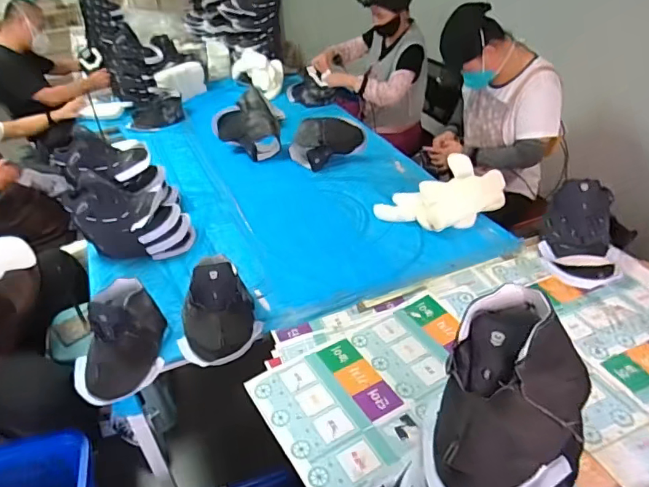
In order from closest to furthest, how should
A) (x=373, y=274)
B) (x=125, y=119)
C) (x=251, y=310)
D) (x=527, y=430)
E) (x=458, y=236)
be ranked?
1. (x=527, y=430)
2. (x=251, y=310)
3. (x=373, y=274)
4. (x=458, y=236)
5. (x=125, y=119)

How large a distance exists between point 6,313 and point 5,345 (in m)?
0.108

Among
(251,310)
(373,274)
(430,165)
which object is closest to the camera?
(251,310)

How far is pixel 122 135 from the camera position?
230.0 cm

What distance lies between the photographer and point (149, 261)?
1.462 meters

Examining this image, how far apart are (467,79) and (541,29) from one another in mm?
400

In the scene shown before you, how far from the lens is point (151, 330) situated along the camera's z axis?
1.165 meters

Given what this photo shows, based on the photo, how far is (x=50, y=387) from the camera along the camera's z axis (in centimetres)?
150.0

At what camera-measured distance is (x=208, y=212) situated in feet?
5.374

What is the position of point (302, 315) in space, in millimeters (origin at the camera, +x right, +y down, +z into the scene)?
(-59, 185, 1252)

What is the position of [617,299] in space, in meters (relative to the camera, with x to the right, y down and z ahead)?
(0.756, 0.144, 1.292)

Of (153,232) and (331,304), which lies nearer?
(331,304)

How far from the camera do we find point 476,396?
25.88 inches

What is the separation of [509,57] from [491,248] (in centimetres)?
79.2

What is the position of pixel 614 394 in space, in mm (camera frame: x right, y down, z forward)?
(618, 322, 1067)

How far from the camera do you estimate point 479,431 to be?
0.625 m

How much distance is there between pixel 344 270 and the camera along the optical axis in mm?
1395

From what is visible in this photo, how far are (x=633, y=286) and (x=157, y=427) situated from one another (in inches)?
63.21

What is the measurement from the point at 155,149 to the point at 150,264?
836 mm

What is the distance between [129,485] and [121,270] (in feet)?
2.775

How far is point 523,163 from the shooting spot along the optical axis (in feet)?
6.348

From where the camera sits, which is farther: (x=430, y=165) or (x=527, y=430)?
(x=430, y=165)

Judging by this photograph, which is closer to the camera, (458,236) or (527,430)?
(527,430)
